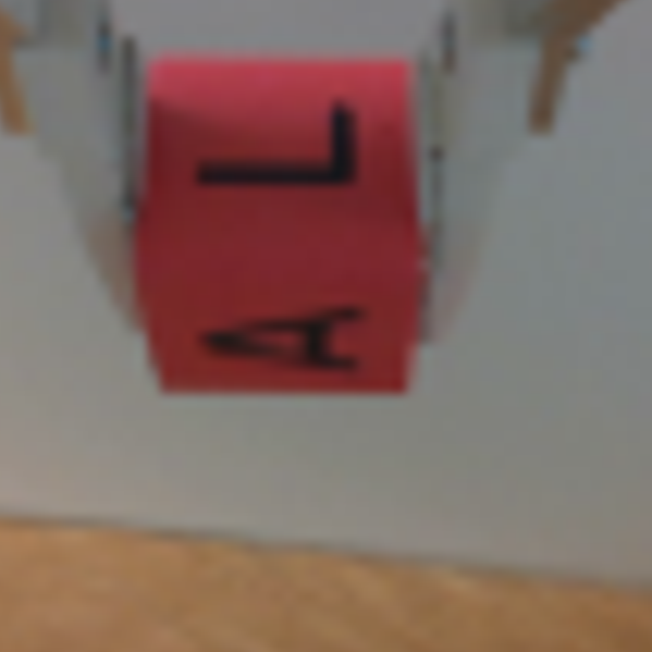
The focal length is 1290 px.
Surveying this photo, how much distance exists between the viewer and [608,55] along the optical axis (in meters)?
0.231

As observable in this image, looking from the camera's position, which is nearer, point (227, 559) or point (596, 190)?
point (596, 190)

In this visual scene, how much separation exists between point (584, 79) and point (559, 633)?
164mm

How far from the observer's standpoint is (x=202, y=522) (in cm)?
35.5

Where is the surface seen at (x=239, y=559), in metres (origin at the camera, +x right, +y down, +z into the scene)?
(-0.023, 0.062, 0.348)

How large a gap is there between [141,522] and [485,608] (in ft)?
0.312

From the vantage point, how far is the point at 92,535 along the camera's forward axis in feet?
1.148

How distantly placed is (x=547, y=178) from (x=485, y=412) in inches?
2.93

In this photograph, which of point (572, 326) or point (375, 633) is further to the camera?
point (375, 633)

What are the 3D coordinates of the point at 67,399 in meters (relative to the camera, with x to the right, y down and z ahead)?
(-0.063, 0.018, 0.317)

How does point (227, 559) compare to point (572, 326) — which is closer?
point (572, 326)

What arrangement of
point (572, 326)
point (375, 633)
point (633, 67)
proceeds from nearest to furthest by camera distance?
1. point (633, 67)
2. point (572, 326)
3. point (375, 633)

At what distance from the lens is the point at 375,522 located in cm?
34.8

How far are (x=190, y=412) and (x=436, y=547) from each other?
8.3cm

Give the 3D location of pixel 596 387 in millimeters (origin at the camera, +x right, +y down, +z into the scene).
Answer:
(62, 14, 299)

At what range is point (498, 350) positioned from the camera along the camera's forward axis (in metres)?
0.291

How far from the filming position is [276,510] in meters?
0.347

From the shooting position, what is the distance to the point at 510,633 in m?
0.341

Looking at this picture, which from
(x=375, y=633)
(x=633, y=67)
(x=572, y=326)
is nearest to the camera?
(x=633, y=67)

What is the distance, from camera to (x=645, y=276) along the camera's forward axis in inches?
10.67

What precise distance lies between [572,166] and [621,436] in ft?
0.287

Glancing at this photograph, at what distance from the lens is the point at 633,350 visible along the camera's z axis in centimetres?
28.9

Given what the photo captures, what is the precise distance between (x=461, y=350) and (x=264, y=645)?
0.102 meters
